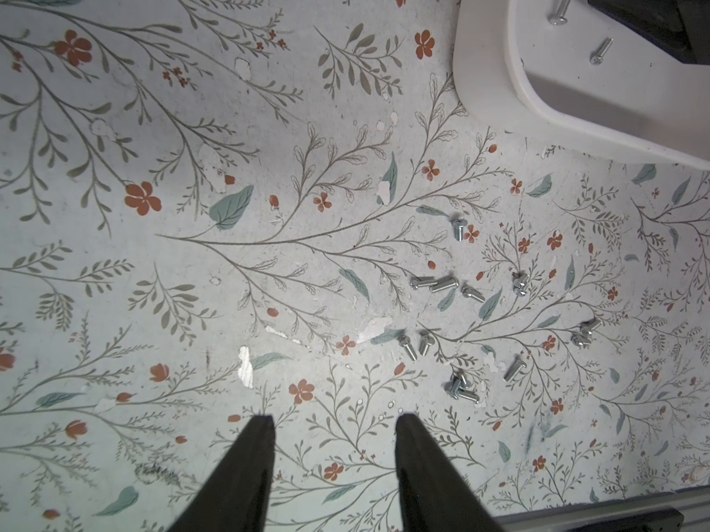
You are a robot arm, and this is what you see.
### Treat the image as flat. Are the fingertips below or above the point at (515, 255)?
In the image, the fingertips are below the point at (515, 255).

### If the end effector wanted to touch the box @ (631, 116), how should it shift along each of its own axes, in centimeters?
It's 25.4 centimeters to the right, 7.2 centimeters up and 22.7 centimeters forward in the gripper's frame.

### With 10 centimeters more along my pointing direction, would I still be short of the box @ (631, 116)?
Yes.

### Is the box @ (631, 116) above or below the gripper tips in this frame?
The box @ (631, 116) appears above the gripper tips in the frame.

